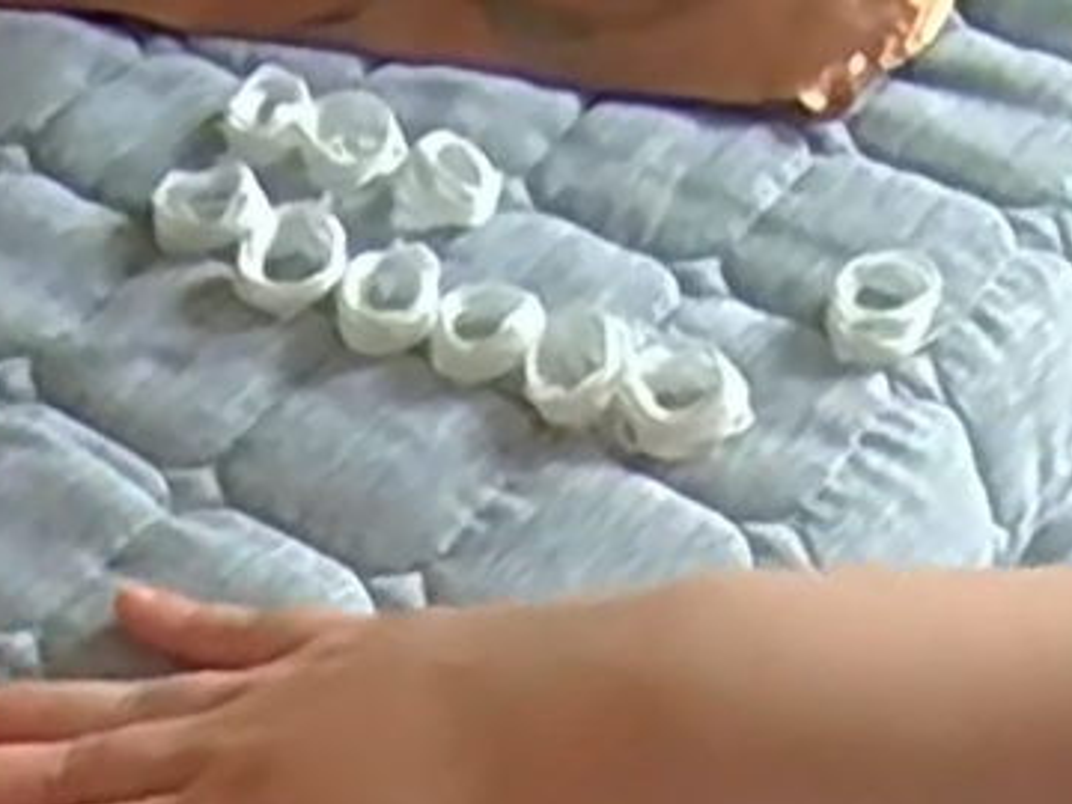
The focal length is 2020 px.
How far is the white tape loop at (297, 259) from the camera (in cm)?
54.0
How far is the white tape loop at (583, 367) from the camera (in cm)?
51.0
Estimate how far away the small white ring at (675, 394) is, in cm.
50.3
